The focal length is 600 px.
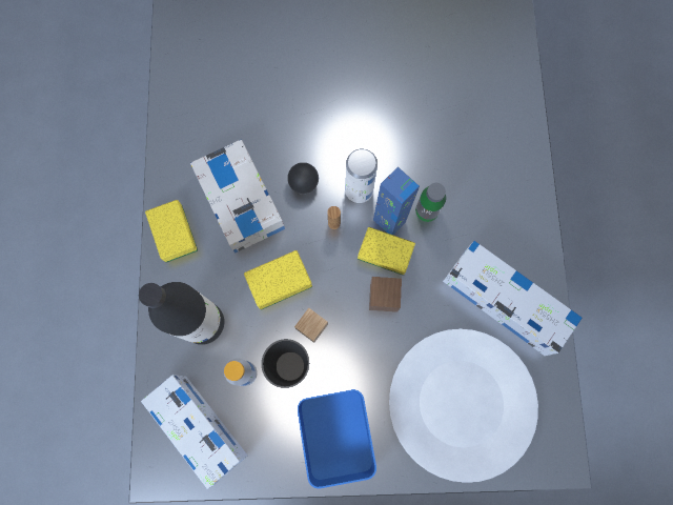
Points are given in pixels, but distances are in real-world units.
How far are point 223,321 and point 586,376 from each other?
119.8 cm

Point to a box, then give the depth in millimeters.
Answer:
[195,429], 924 millimeters

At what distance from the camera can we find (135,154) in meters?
1.927

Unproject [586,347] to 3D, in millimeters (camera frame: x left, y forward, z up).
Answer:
(-740, 1779, -282)

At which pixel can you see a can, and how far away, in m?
[361,175], 0.972 m

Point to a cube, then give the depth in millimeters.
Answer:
(311, 325), 1009 millimeters

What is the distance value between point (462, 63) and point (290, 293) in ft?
1.837

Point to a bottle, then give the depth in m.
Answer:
[431, 202], 1.008 m

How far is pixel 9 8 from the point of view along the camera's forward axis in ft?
6.732

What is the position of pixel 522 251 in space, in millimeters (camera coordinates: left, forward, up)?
(-334, 1079, 1)

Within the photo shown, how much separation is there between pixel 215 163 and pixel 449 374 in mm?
547

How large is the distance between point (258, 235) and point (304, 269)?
0.335ft

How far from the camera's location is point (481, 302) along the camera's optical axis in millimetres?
1018

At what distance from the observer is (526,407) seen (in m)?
1.001

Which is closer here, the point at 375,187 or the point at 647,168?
the point at 375,187

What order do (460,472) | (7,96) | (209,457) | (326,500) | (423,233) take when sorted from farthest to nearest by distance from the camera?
(7,96), (326,500), (423,233), (460,472), (209,457)

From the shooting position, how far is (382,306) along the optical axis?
1.006 meters

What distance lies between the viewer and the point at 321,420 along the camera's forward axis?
1.009 metres

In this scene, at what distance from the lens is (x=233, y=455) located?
915mm

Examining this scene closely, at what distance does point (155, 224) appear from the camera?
106.0 centimetres
